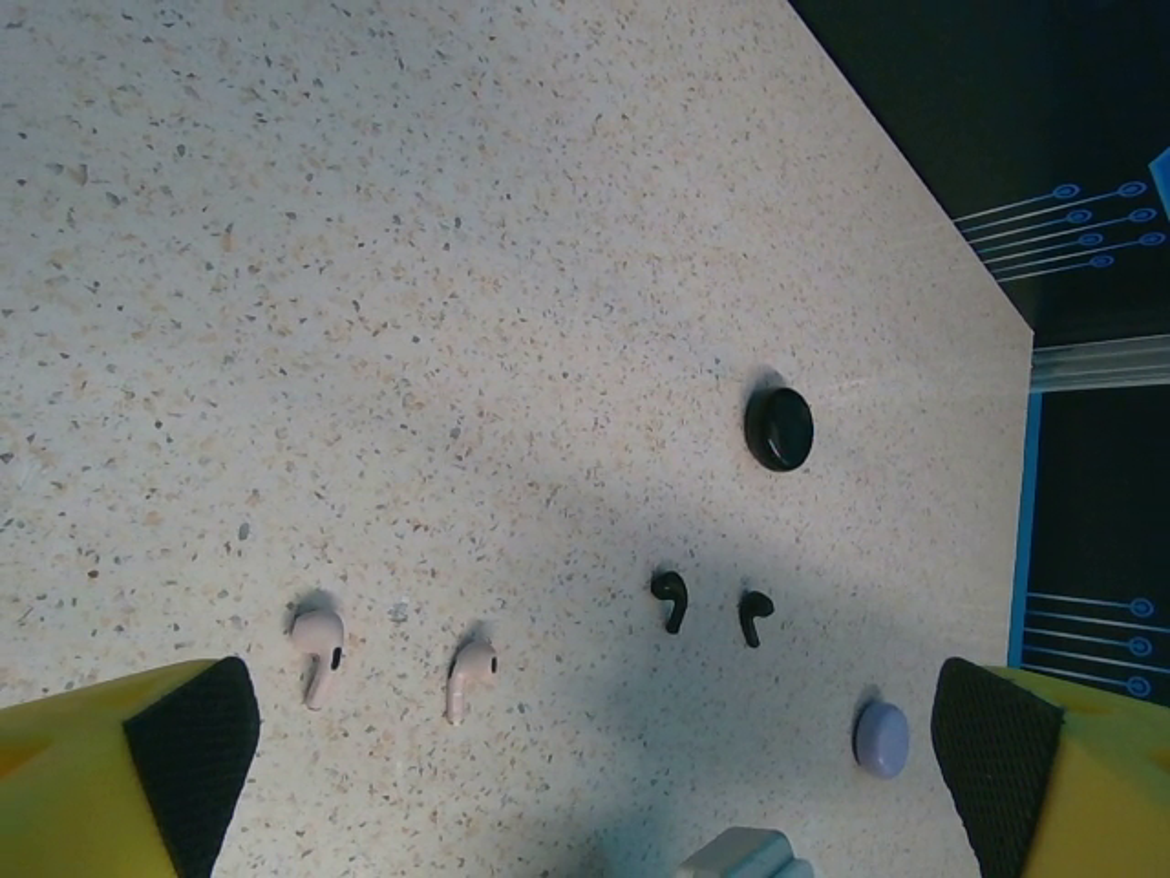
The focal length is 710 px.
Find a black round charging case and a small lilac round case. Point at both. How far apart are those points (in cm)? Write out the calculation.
Black round charging case: pixel (779, 427), depth ≈ 39.8 cm
Small lilac round case: pixel (883, 738), depth ≈ 46.8 cm
Offset in the image plane ≈ 22.3 cm
Depth offset = 46.8 - 39.8 = 7.0 cm
Distance = √(offset in the image plane² + depth offset²) = √(22.3² + 7.0²) = 23.4 cm
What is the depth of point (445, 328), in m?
0.279
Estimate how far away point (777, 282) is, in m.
0.435
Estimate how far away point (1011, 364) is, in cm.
71.6
